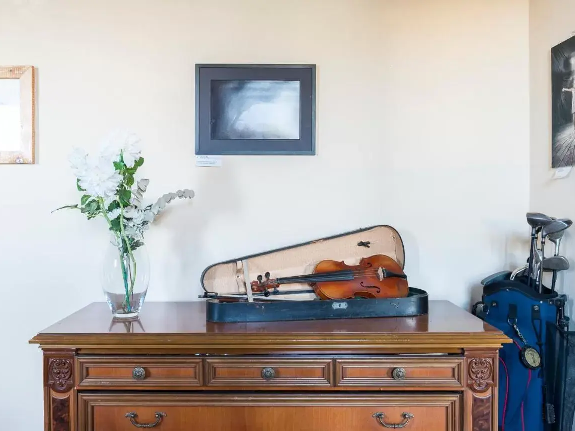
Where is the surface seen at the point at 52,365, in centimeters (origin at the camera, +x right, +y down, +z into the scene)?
(-82, 52, 159)

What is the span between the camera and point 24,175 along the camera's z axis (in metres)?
2.18

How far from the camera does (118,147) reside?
5.51ft

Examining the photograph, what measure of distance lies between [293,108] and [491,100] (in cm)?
96

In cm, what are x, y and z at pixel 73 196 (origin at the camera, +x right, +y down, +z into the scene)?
(-102, -9, 218)

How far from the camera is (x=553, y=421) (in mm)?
1758

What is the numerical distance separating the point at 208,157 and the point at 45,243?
88 centimetres

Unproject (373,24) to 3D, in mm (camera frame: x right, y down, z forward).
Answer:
(416, -927, 2193)

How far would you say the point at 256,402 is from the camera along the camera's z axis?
62.3 inches

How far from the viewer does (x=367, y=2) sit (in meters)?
2.19

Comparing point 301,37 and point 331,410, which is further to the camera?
point 301,37

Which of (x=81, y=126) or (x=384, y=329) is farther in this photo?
(x=81, y=126)

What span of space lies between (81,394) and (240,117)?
4.38ft

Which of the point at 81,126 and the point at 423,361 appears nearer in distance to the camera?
the point at 423,361

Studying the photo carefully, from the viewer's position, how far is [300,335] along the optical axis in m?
1.56

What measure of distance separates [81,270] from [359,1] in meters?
1.87

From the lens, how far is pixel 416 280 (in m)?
2.22

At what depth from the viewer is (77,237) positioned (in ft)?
7.20

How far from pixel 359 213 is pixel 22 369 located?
1.78 meters

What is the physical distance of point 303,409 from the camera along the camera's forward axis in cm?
158

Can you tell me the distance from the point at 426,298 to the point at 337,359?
1.67 feet
